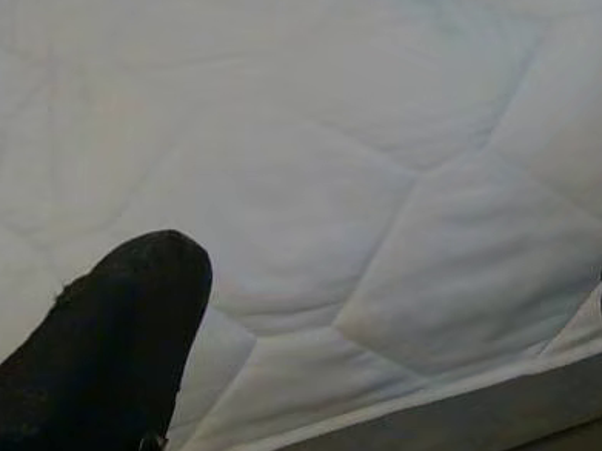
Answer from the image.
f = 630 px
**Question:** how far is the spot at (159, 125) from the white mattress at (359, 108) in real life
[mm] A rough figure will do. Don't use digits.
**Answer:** One hundred seven millimetres

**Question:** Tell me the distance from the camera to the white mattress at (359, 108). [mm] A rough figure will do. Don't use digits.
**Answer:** Three hundred eleven millimetres

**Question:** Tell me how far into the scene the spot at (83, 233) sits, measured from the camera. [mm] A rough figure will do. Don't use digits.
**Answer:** Three hundred twenty millimetres

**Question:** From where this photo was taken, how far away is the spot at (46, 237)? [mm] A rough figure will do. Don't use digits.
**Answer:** Three hundred twenty-four millimetres

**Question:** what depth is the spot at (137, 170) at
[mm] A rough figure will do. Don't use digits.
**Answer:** Three hundred twenty-eight millimetres

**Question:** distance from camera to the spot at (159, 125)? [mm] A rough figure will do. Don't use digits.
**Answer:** Three hundred thirty-seven millimetres

